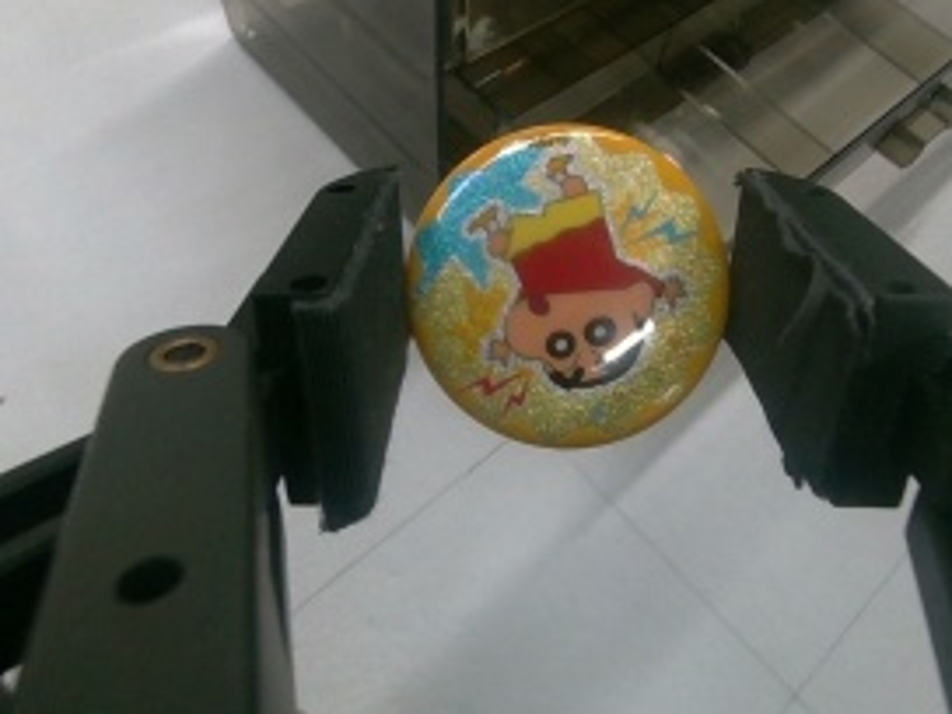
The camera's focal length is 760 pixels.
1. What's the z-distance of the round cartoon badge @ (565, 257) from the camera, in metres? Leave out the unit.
0.09
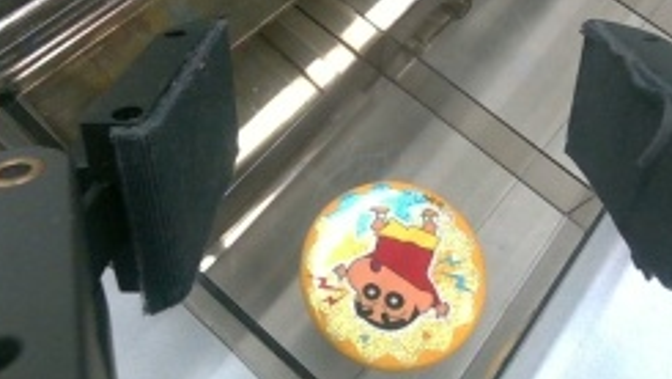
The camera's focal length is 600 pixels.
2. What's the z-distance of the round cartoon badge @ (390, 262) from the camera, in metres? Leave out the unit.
0.14
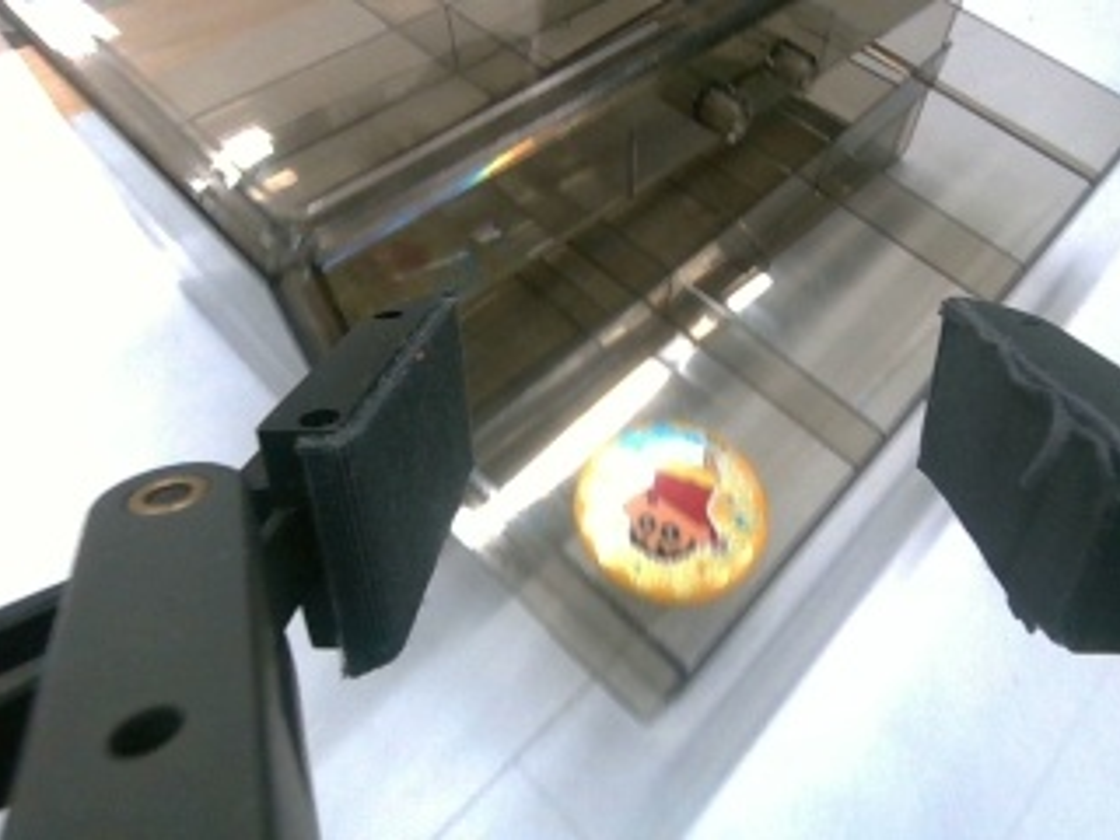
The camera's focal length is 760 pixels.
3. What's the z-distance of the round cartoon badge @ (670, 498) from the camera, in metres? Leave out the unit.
0.17
